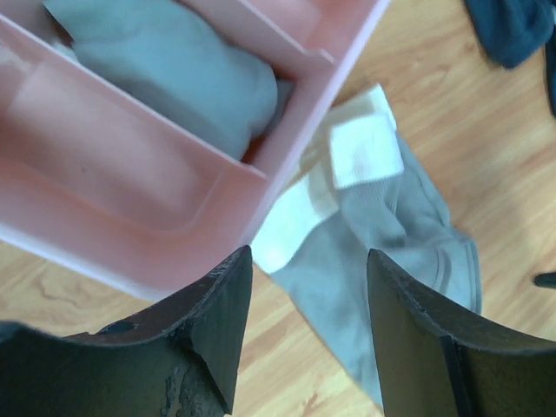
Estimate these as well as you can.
Is the spot at (14,80) nearer to the point the photo was taken from than the spot at (522,47)?
Yes.
Check the photo: how much farther is the spot at (497,227) than the spot at (404,251) (millimeters)?
82
Please report the distance between the lens and the spot at (220,85). Answer in millimeters.
178
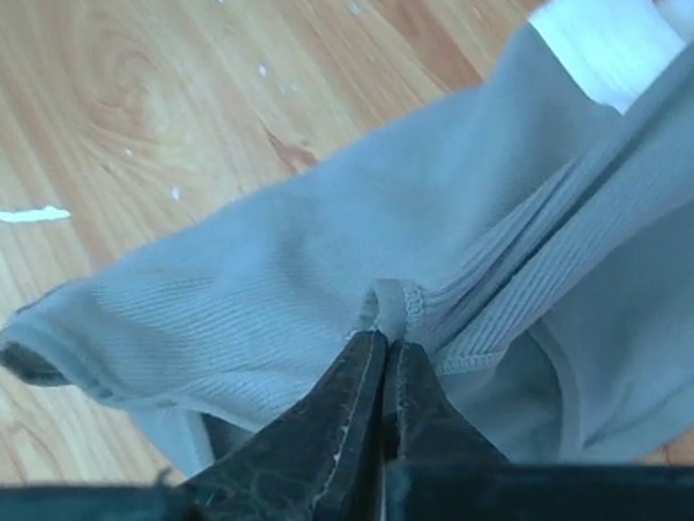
Is the spot at (0,235) nearer to the point the photo was taken from than the spot at (87,299)?
No.
Check the photo: how much farther is the spot at (30,138) than the spot at (650,124) (millimeters)?
121
Please report the distance between the lens and the spot at (380,16). Answer in millimeters.
276
